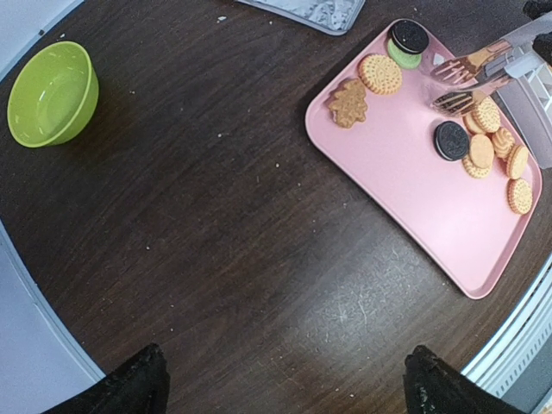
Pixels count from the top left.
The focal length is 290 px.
the black cookie seen at (x=451, y=137) side relative to gripper (left/right): right
tool-frame planar fingertip move to the green bowl seen at (x=53, y=101): left: 26.3 centimeters; up: 10.6 centimeters
the green bowl seen at (x=53, y=101) offset from the fingertips along pointing direction: 20.5 centimeters
gripper-frame vertical shift to the black cookie seen at (x=451, y=137): up: 5.1 centimeters
